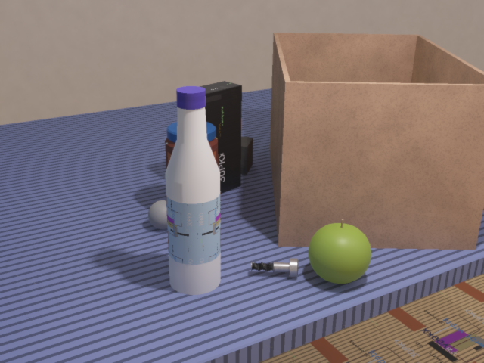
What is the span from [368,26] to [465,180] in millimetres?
2749

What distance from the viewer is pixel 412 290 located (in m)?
0.691

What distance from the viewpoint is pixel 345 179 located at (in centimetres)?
72.3

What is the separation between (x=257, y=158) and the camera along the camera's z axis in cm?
106.3

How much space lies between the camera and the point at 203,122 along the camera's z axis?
0.601 metres

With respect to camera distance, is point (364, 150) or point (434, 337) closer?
point (364, 150)

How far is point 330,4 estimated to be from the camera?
3.169 metres

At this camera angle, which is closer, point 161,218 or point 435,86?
point 435,86

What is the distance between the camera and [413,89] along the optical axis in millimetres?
677

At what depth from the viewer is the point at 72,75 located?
290.8cm

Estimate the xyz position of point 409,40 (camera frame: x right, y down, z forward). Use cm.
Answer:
(29.7, -25.0, 102.1)

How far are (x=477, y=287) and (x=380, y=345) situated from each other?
0.481m

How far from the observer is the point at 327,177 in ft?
2.371

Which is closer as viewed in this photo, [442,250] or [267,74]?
[442,250]

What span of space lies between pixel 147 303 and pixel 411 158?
36.2 centimetres

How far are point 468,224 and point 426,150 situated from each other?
12.0 centimetres

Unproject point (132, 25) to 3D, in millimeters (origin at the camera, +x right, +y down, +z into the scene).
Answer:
(-551, -787, 2902)

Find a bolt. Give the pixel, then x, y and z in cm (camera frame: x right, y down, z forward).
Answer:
[278,267], at (4.4, 10.2, 68.7)
